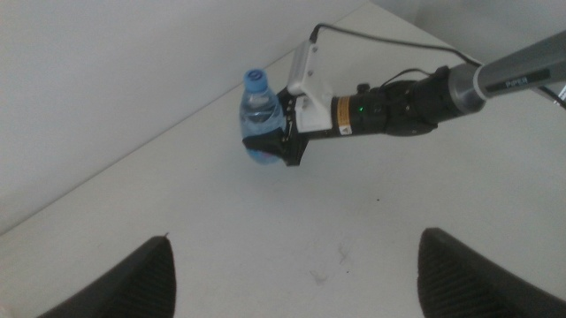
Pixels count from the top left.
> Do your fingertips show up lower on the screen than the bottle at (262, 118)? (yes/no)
Yes.
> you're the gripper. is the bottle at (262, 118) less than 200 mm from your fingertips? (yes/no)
No.
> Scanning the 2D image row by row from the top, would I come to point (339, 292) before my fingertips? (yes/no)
No.
